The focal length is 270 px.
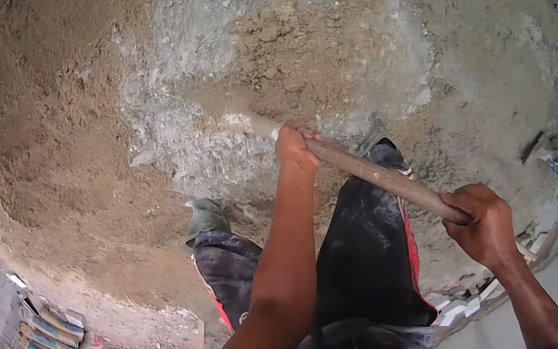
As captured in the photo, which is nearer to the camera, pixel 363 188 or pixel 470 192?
pixel 470 192

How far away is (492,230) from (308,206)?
0.906ft

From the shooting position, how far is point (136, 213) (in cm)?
109.3

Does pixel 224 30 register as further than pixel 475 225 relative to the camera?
Yes

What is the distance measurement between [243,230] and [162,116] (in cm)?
56.6

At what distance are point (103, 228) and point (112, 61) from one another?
776mm

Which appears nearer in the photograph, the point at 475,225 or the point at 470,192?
the point at 475,225

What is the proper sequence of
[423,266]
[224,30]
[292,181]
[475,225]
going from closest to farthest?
[475,225] < [292,181] < [224,30] < [423,266]

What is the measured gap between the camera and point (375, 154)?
69.6 centimetres

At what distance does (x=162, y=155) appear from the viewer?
855mm

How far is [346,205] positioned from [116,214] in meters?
1.00

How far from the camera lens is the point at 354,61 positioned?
0.62 meters

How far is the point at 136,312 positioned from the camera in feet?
5.57

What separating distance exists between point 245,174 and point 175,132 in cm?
27.6

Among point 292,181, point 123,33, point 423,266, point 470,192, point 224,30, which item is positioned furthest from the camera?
point 423,266

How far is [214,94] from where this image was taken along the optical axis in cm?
66.6

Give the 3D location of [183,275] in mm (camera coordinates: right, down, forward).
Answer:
(-546, 558, 1401)

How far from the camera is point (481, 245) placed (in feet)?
0.87

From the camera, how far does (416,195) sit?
0.37 meters

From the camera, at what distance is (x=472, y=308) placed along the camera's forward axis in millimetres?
1879

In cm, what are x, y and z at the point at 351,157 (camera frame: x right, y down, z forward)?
(11.9, -2.8, 44.1)

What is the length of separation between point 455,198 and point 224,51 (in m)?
0.60

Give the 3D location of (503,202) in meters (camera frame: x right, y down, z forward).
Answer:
(0.284, 0.032, 0.260)
